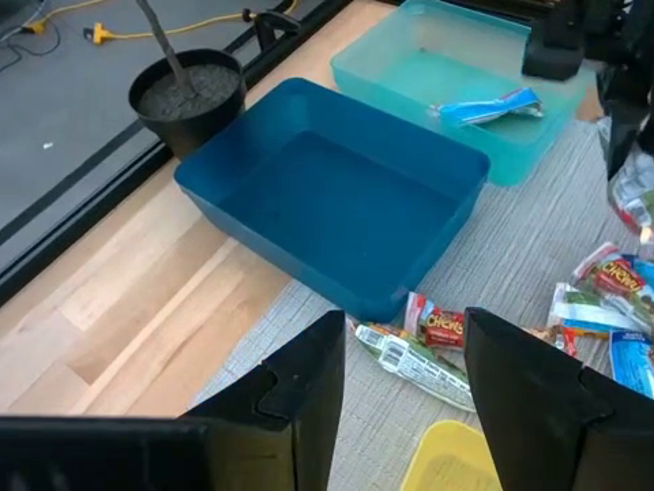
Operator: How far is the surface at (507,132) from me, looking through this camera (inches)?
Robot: 19.6 inches.
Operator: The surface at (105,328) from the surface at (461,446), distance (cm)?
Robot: 33.6 centimetres.
